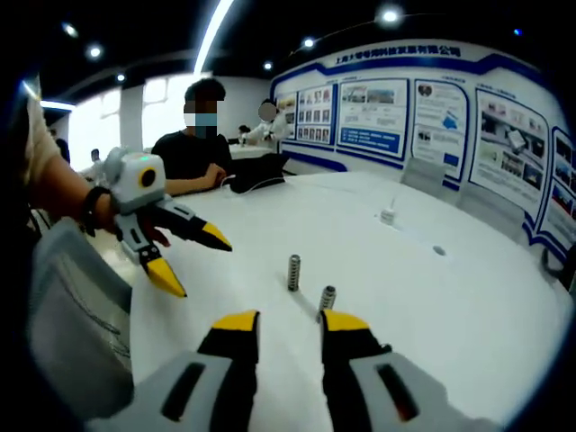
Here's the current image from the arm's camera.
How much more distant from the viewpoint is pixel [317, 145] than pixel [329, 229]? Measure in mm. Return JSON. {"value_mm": 2794}
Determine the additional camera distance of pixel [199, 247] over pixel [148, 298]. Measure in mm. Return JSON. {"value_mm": 131}
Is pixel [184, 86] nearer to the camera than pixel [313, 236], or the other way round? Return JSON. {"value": "pixel [313, 236]"}
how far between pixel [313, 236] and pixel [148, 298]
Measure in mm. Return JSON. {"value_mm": 335}
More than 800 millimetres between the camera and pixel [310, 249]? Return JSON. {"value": false}
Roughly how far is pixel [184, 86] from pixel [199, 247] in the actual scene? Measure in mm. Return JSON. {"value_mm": 4788}
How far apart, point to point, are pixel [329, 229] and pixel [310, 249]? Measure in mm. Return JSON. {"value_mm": 95}
